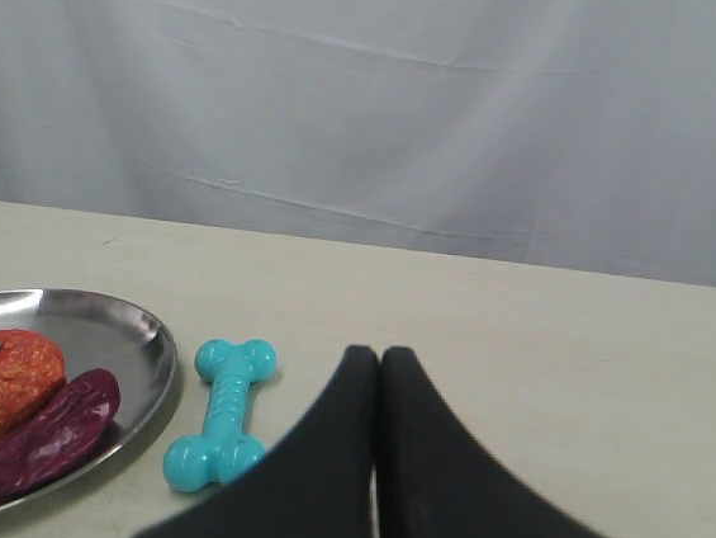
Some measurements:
[request] Assess if the surface at (340, 113) is at a larger distance from the camera than the surface at (518, 498).
[reply] yes
[request] Please tell me whether the surface at (470, 51) or the turquoise bone is farther from the camera. Answer in a sentence.
[reply] Between the turquoise bone and the surface at (470, 51), the one that lies farther from the camera is the surface at (470, 51).
[request] Distance of the surface at (690, 451) from the lens? In m, please. Answer in a sentence.
[reply] The depth of the surface at (690, 451) is 0.436 metres.
[request] Where in the image do you see the plate, and how far from the camera (in m)?
[reply] (145, 338), 0.496 metres
